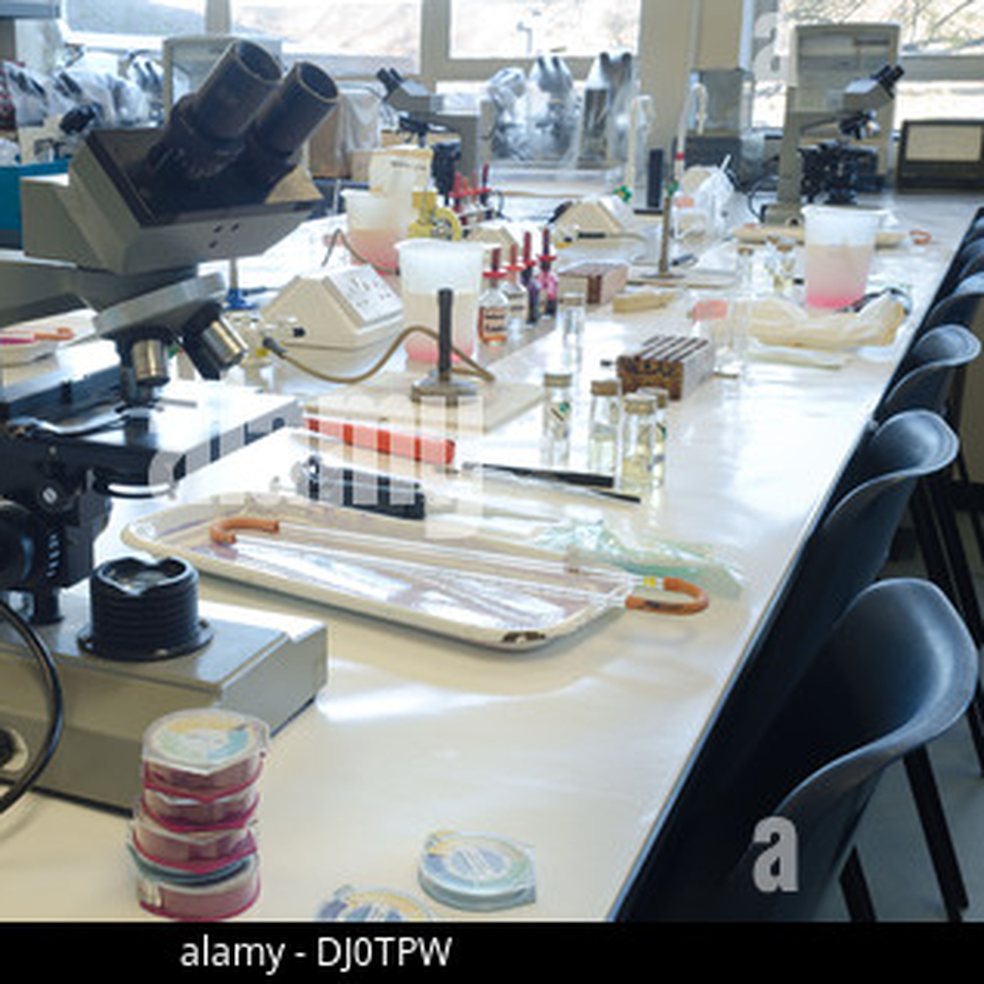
Q: How much does the stacked round container at (x=199, y=815) measure along its longest side?
A. 4.8 centimetres B. 6.8 centimetres C. 13.8 centimetres D. 9.7 centimetres
A: D.
Q: Sanity check: how long is the petri dish lid at (x=205, y=744) really?
A. 3.6 centimetres B. 5.6 centimetres C. 2.3 centimetres D. 8.8 centimetres
A: B.
Q: I'm curious how wide the stacked round container at (x=199, y=815) is.
A. 2.5 centimetres B. 5.3 centimetres C. 11.6 centimetres D. 1.1 centimetres
A: B.
Q: Give me the depth of the stacked round container at (x=199, y=815).
A. 65.1 centimetres B. 95.1 centimetres
A: B.
Q: how far away is the petri dish lid at (x=205, y=744) from the camera in this shot
A. 350.7 centimetres B. 670.5 centimetres C. 96.0 centimetres D. 183.5 centimetres
A: C.
